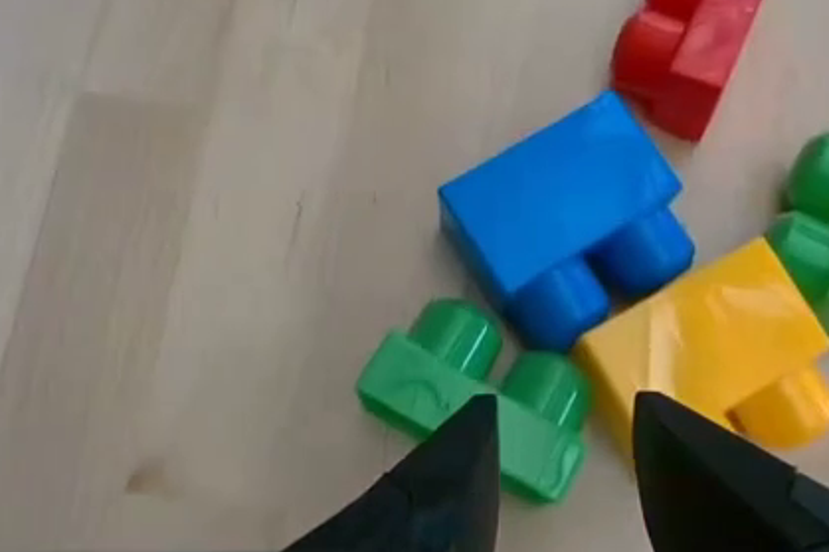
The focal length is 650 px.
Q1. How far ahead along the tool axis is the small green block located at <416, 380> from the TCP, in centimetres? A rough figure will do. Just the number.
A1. 6

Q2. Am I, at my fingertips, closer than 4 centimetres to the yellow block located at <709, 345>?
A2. no

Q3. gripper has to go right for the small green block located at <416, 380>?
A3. no

